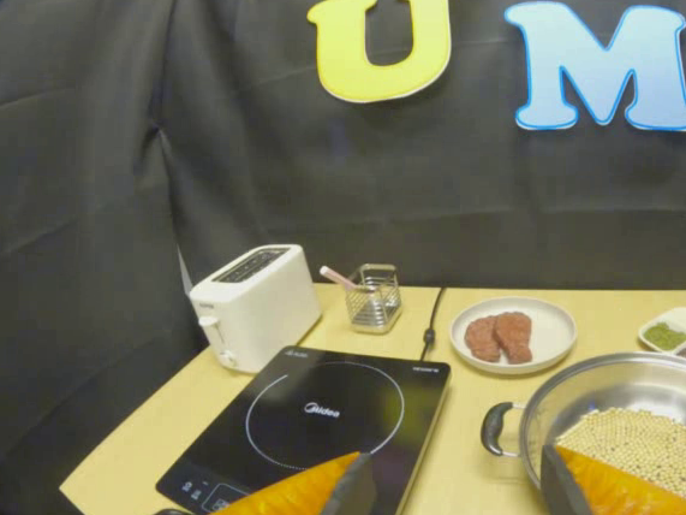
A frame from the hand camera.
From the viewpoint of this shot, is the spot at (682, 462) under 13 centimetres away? no
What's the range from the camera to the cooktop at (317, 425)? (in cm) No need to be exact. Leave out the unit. 43
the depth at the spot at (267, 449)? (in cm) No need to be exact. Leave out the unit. 40
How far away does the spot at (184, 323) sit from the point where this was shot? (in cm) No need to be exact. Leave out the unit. 107
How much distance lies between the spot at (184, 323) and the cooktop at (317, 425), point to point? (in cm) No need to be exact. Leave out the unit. 77
